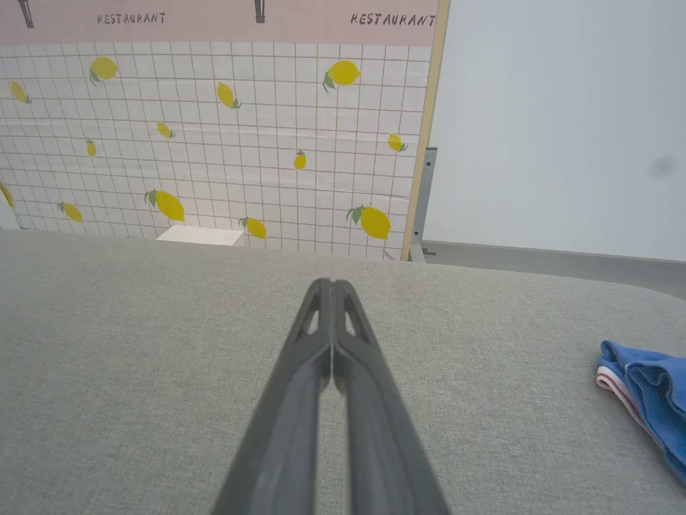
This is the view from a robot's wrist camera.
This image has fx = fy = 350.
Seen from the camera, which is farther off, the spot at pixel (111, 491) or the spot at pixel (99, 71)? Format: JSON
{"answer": "spot at pixel (99, 71)"}
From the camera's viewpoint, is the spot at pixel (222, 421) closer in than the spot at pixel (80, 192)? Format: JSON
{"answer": true}
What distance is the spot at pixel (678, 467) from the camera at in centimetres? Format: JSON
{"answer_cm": 20.8}
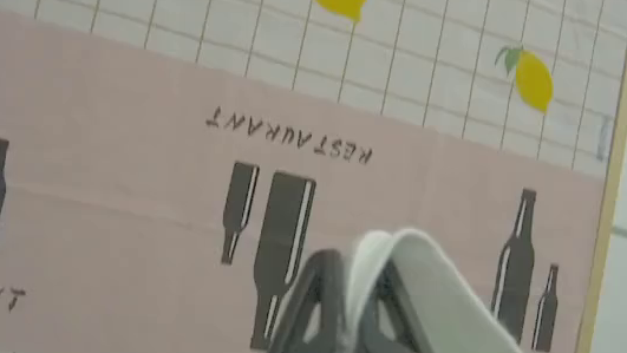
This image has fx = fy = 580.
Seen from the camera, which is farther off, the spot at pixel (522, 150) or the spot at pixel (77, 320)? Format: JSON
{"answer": "spot at pixel (522, 150)"}
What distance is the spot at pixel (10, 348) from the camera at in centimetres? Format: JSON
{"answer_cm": 46.5}
